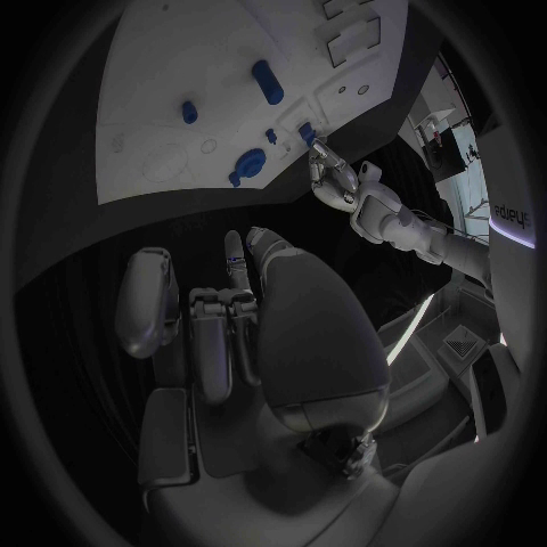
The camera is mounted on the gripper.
Prompt: what is distance of pixel x=349, y=131 to the camera
In meters, please. Format: JSON
Response: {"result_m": 0.304}

Prompt: please estimate depth for pixel x=291, y=160
In meters, please. Format: JSON
Response: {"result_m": 0.348}

Prompt: How far into the scene is pixel x=215, y=177, counting from the camera? In meters, please. Format: JSON
Response: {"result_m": 0.256}

Prompt: If you measured from the camera, how much farther would pixel x=391, y=301 be than pixel x=239, y=173? In meters, please. Format: JSON
Response: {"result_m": 0.701}

Prompt: In this picture, how far from the camera is pixel x=172, y=213? In meters, please. Format: JSON
Response: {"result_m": 0.281}

Prompt: For this image, determine the depth of pixel x=266, y=113. In meters, please. Format: JSON
Response: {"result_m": 0.169}

